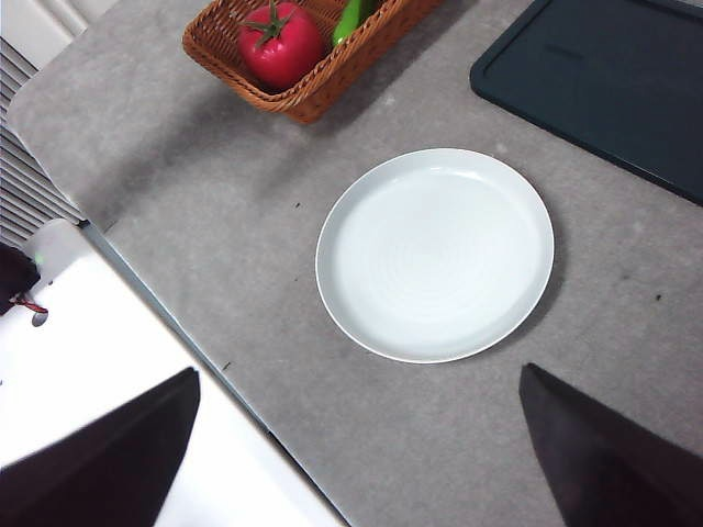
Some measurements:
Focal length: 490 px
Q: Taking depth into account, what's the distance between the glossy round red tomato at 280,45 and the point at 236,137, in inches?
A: 4.2
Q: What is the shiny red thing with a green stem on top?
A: A tomato
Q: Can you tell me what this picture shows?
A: A gripper's dark fingers reach over a grey counter with an empty white plate, a wicker basket holding a tomato and a green vegetable, and a flat dark board or tray.
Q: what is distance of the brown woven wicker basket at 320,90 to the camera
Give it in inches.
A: 18.4
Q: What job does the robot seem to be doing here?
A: Possibly moving vegetables between basket and plate
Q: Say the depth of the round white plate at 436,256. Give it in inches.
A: 15.6
